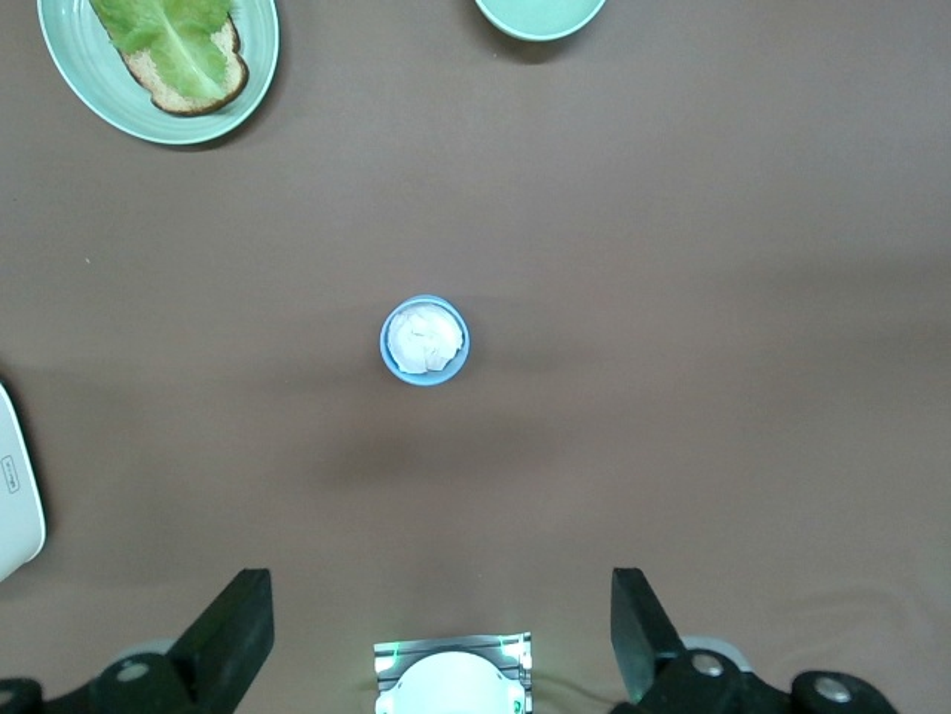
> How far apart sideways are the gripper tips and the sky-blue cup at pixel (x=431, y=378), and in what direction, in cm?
3.5 centimetres left or so.
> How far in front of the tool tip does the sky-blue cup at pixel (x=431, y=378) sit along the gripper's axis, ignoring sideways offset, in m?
About 0.374 metres.
